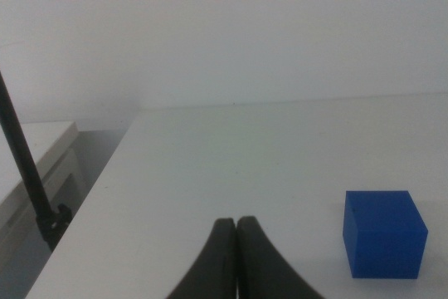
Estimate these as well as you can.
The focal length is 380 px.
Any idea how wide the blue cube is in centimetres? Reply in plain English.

A grasp on the blue cube requires a jaw opening of about 6.7 centimeters.

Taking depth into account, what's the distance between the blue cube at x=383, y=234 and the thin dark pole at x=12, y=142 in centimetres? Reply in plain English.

The distance separating the blue cube and the thin dark pole is roughly 38.0 centimeters.

